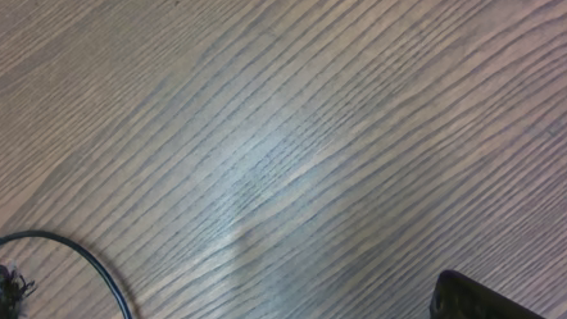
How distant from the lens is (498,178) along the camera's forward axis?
0.293 meters

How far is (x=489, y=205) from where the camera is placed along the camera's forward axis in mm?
291

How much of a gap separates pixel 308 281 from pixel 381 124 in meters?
0.119

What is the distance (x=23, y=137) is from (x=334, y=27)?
0.261 m

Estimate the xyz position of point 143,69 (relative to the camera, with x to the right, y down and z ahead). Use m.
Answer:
(-0.111, -0.071, 0.316)

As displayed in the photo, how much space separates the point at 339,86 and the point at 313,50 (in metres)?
0.033

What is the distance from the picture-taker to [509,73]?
0.988ft

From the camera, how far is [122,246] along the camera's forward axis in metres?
0.300

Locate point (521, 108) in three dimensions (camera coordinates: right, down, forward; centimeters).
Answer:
(15.8, -3.5, 29.8)

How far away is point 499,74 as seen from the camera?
301mm

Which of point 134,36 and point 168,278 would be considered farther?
point 134,36

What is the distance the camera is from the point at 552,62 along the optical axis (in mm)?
301

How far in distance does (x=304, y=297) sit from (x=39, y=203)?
21.4cm

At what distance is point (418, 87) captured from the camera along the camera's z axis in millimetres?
303

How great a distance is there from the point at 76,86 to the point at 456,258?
30.6 cm

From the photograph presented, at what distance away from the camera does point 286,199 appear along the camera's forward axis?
0.298 m

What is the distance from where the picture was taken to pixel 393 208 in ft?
0.964

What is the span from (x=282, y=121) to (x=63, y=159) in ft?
0.574

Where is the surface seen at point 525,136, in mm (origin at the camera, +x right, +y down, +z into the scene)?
(159, -16, 296)

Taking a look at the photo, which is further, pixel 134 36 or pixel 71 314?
pixel 134 36

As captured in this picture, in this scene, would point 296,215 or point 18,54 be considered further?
point 18,54
